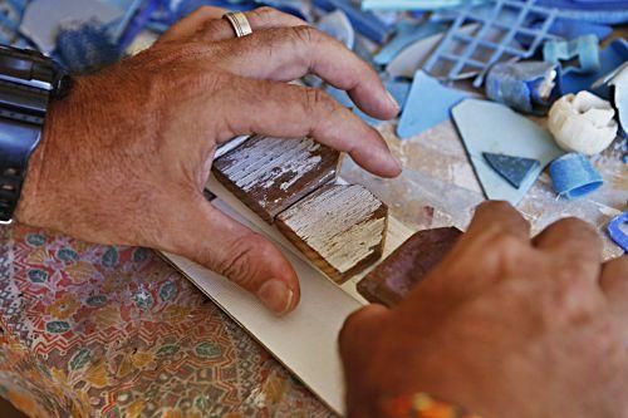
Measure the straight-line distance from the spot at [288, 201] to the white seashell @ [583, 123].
12.9 centimeters or so.
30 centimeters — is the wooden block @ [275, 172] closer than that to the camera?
no
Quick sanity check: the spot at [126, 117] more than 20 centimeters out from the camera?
yes
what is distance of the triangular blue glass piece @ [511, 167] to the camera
43.5 centimeters.
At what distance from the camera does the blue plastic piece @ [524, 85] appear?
45.5 centimeters, roughly.
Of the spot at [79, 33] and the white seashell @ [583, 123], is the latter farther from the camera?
no
